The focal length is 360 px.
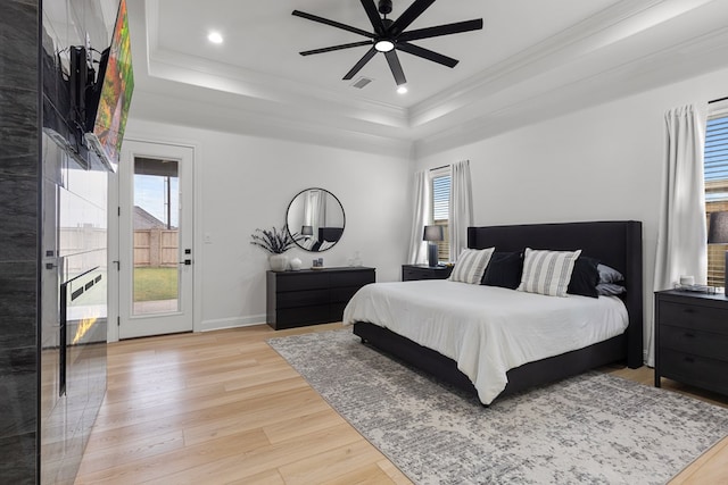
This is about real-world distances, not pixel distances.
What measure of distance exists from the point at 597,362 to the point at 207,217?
4500 millimetres

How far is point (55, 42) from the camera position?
1.53 meters

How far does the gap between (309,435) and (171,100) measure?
163 inches

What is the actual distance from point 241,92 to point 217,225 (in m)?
1.67

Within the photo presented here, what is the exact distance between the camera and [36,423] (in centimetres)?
124

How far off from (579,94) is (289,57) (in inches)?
125

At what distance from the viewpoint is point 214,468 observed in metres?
1.88

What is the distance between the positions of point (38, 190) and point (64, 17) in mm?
1040

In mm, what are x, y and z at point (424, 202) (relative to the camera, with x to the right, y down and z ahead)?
(1023, -669, 6086)

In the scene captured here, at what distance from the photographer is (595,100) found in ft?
12.4

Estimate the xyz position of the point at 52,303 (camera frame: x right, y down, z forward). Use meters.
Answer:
(-1.25, 0.25, 1.46)

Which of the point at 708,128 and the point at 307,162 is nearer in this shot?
the point at 708,128

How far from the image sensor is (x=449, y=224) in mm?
5535

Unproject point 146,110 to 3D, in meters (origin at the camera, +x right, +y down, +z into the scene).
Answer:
(-2.59, -1.57, 4.30)

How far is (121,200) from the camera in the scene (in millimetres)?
4164

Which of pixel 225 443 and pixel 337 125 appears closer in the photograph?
pixel 225 443

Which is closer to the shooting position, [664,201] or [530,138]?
[664,201]

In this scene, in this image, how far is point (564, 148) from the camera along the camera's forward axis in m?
4.06

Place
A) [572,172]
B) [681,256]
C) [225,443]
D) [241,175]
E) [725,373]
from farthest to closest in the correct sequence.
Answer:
[241,175]
[572,172]
[681,256]
[725,373]
[225,443]

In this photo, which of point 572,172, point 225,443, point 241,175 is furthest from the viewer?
point 241,175

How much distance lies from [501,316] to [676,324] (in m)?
1.46

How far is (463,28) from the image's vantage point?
2.73 metres

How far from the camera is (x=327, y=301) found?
199 inches
